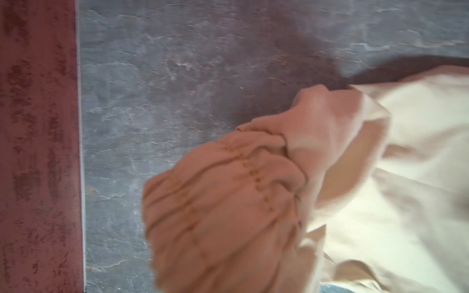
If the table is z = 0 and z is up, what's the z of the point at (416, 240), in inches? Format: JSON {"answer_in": 1.1}
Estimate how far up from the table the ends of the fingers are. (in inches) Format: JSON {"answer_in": 5.9}
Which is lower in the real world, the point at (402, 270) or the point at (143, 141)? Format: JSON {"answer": "point at (143, 141)"}
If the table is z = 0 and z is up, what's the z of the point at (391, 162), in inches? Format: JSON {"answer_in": 1.0}
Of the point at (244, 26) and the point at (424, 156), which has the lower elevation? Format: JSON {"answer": "point at (244, 26)"}
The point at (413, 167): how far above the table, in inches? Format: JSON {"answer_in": 1.0}
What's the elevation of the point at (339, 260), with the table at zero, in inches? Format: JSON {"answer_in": 0.7}
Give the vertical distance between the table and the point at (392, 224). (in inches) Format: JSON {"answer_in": 1.0}
